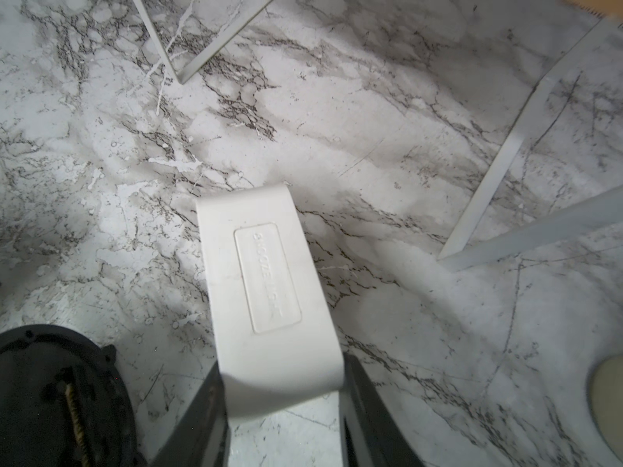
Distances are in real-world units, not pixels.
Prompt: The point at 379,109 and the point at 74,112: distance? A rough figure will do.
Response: 29 centimeters

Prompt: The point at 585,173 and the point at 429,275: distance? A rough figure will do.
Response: 16 centimeters

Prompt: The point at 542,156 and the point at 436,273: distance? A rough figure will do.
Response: 14 centimeters

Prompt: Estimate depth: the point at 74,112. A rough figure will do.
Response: 23 centimeters

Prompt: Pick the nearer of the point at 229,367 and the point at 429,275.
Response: the point at 229,367

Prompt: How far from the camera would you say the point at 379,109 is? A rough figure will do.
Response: 25 centimeters

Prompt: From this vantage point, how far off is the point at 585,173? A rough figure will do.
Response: 24 centimeters

